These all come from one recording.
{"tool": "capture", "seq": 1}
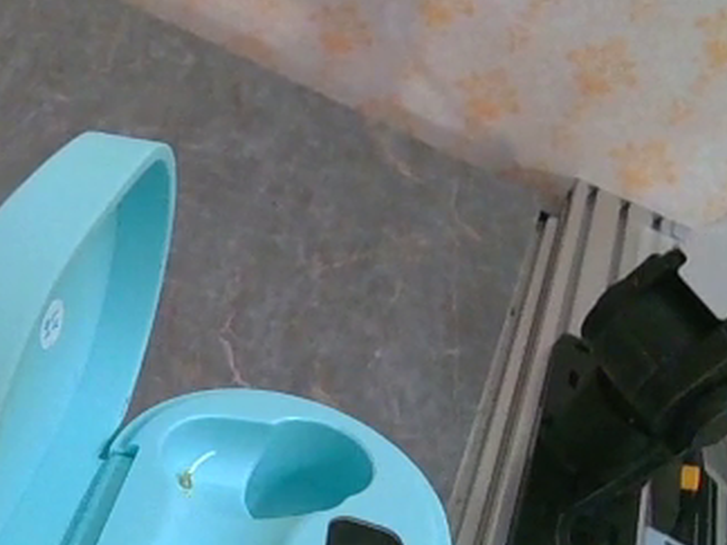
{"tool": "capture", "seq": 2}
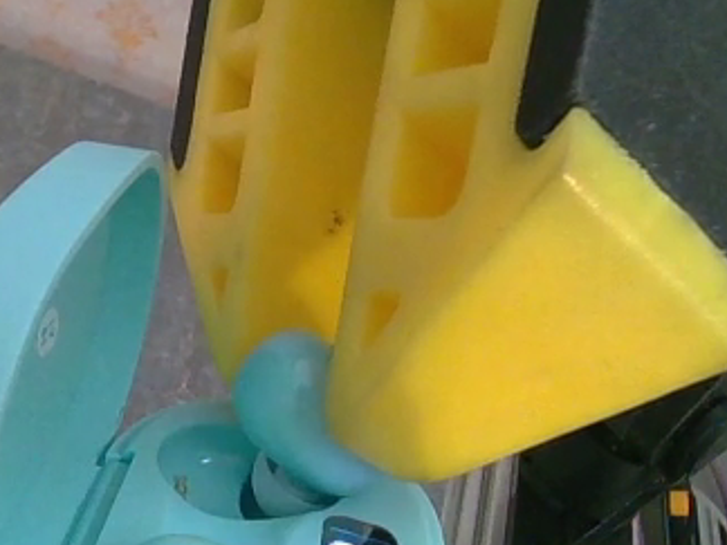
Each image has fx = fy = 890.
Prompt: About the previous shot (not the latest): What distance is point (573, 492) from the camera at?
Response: 540 millimeters.

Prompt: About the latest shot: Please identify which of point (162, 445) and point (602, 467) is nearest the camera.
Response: Point (162, 445).

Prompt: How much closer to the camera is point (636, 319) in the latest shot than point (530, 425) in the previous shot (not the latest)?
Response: 502 millimeters.

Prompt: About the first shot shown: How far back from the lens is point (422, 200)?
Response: 717 millimeters.

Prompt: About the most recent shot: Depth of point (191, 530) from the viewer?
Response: 88 millimeters.

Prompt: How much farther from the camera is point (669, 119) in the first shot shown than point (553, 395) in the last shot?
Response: 685 millimeters.

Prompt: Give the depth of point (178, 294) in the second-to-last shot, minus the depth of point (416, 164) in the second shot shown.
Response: 467 millimeters.

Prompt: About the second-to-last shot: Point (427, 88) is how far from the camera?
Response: 811 millimeters.

